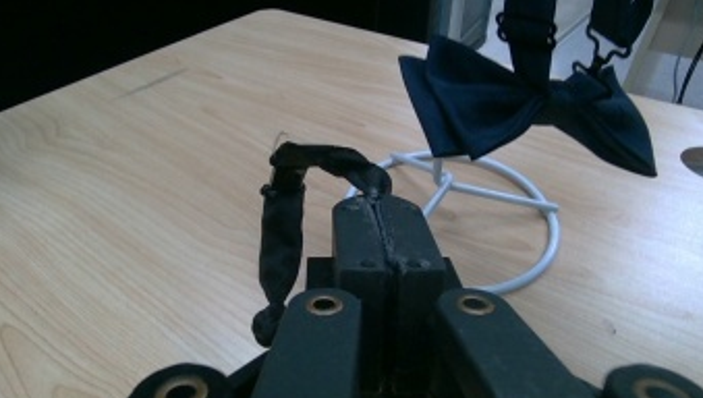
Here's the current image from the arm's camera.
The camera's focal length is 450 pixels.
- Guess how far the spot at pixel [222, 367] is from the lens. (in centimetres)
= 21.5
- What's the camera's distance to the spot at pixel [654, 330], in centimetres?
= 23.0
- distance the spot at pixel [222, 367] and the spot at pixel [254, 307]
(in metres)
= 0.037
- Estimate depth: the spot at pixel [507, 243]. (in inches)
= 10.9
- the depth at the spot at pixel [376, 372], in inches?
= 3.3
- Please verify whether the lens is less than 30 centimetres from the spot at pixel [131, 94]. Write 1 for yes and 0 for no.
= 0
